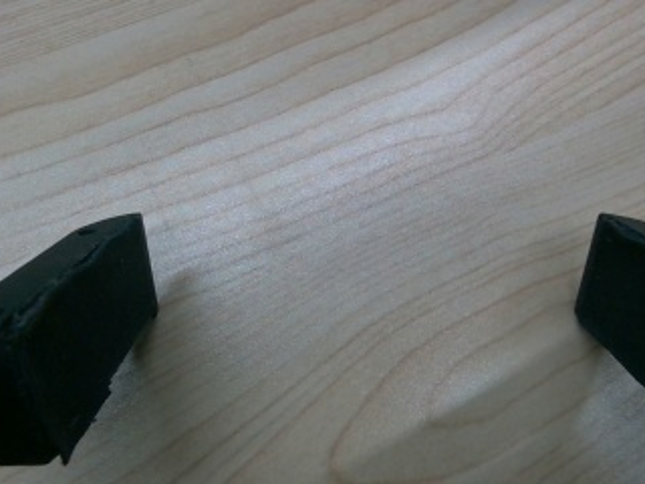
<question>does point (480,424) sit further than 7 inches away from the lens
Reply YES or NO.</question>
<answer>NO</answer>
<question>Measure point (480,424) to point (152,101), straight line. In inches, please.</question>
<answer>Around 4.4 inches, point to point.</answer>
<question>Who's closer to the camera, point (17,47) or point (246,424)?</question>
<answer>Point (246,424) is closer to the camera.</answer>
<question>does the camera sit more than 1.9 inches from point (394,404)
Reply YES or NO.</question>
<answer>YES</answer>
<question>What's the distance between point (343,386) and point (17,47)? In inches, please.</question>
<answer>It comes to 5.1 inches.</answer>
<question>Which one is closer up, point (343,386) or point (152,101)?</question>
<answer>That's point (343,386).</answer>
